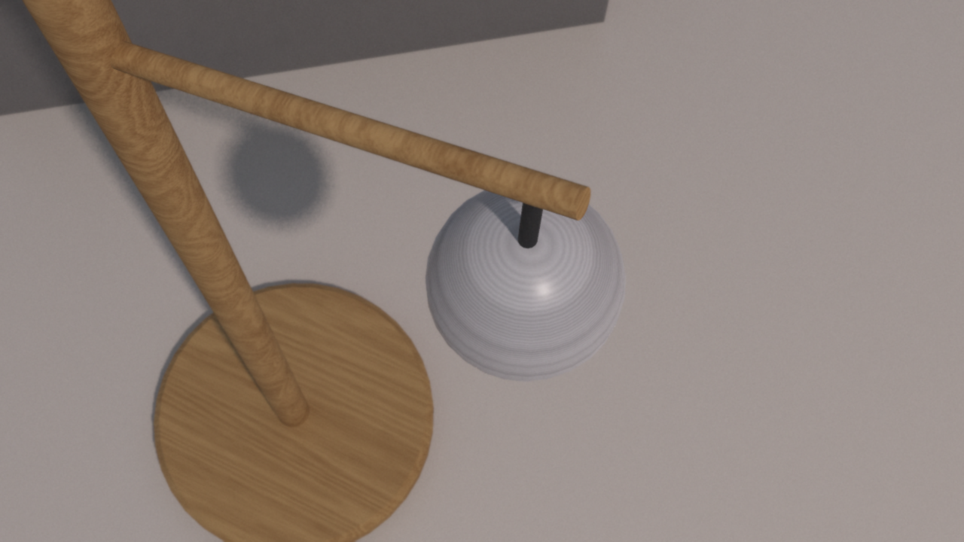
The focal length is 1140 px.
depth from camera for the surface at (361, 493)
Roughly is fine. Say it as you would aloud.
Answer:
Forty-six centimetres.
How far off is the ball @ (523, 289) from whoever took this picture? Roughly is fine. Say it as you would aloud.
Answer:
Twenty centimetres.
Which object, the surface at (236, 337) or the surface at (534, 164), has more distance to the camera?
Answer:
The surface at (534, 164).
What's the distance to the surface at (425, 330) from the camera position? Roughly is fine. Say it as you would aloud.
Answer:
Fifty centimetres.
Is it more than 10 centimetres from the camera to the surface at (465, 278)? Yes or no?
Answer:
Yes.
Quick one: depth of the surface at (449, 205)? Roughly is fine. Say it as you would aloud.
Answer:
Fifty-two centimetres.
